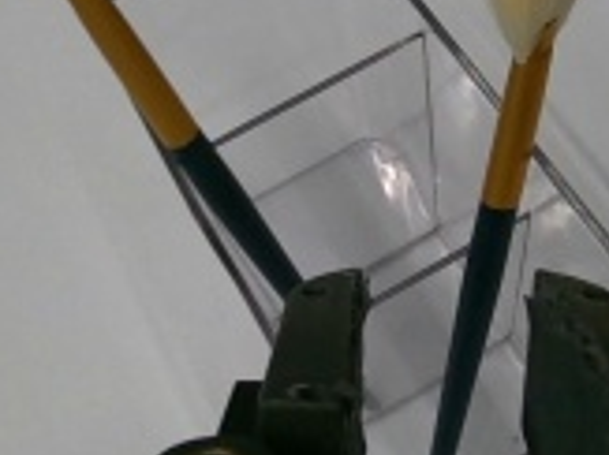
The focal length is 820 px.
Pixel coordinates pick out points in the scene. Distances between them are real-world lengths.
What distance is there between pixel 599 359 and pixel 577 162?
19.5cm

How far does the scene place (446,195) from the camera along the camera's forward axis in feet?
0.715

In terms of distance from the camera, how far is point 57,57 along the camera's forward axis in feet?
1.039

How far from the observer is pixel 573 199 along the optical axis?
0.476 ft

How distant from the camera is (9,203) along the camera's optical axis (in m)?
0.292

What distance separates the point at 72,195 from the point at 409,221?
11.7 cm

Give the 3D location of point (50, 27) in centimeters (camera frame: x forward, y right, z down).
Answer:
(32.4, -9.6, -7.6)

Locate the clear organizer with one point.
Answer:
(323, 68)

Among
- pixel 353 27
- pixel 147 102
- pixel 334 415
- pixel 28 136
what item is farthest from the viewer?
pixel 28 136

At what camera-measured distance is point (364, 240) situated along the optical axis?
258mm

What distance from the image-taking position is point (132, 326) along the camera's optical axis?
0.262 meters

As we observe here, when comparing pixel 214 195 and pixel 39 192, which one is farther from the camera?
pixel 39 192

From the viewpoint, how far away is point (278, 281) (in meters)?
0.180

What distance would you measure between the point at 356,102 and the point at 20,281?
15.1 cm

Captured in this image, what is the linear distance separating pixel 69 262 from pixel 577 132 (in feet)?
0.571

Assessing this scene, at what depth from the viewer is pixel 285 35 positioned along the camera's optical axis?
211 mm

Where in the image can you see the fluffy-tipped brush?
(498, 203)

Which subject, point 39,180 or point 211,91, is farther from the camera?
point 39,180

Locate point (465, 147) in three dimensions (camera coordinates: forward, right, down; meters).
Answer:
(0.182, 0.036, -0.018)
